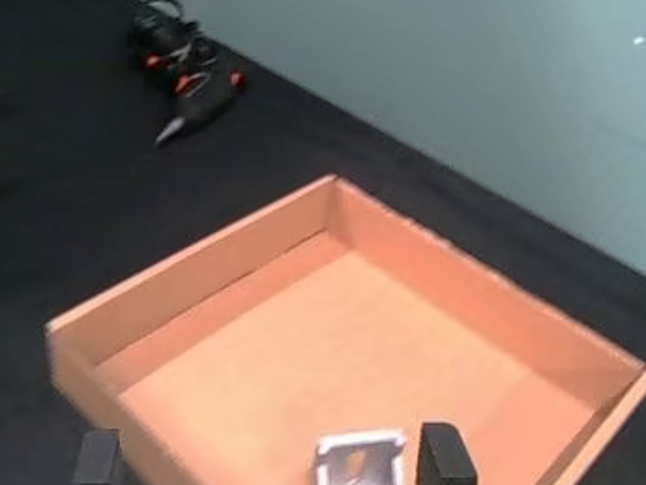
(1) What's the depth of point (x=163, y=396) in this frame?
a: 35.1 centimetres b: 146.8 centimetres c: 300.2 centimetres d: 71.8 centimetres
Solution: a
(2) Which is closest to the camera between point (x=532, y=160) and point (x=242, y=352)?
a: point (x=532, y=160) b: point (x=242, y=352)
Solution: b
(3) In terms of distance from the camera, does point (x=223, y=472) exceed point (x=373, y=53)?
a: Yes b: No
Solution: b
